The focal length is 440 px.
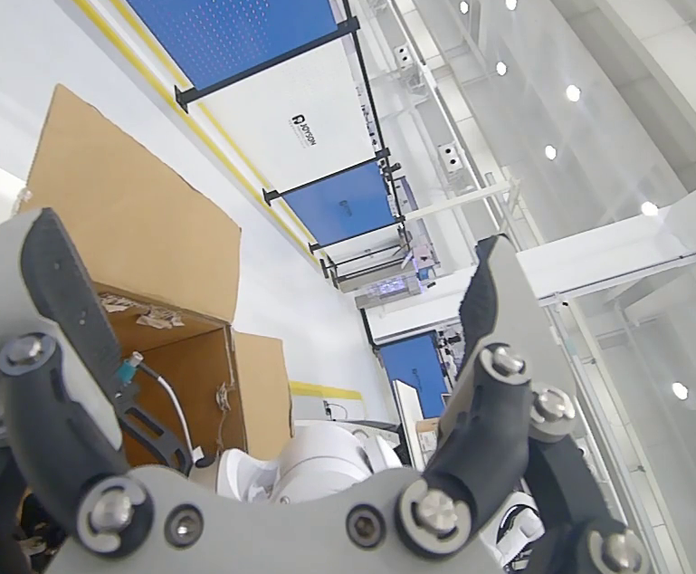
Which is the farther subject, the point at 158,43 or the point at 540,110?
the point at 540,110

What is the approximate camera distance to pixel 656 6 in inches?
212.55

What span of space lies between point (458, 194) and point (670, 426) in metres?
4.494

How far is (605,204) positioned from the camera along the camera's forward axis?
6557 mm

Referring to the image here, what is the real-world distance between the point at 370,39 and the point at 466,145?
244.7 cm

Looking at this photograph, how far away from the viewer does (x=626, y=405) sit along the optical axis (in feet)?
23.484

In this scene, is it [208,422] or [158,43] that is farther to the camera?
[158,43]

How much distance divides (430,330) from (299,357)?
390.5 centimetres

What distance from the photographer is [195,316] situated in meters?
0.429

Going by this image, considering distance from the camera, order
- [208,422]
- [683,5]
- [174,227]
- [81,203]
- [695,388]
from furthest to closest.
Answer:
[695,388]
[683,5]
[208,422]
[174,227]
[81,203]

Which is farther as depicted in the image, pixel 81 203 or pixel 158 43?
pixel 158 43

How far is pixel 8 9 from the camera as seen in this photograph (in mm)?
1170

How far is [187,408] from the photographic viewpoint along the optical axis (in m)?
0.484

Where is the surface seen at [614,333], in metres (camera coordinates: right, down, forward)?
(4.043, 0.690, 7.378)

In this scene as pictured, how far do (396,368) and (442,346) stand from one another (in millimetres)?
777

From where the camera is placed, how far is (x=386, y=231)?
5.117m

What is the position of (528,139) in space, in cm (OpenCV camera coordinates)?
(296.7, -243.2, 737.3)

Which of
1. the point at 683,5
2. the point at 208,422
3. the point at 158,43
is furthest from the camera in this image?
the point at 683,5

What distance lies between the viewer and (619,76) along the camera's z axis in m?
6.001

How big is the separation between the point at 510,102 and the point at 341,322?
16.335 feet

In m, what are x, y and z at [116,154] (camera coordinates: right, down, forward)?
(-0.177, -0.100, 0.300)

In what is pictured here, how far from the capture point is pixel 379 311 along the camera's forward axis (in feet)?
22.969

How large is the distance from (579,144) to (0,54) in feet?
23.823
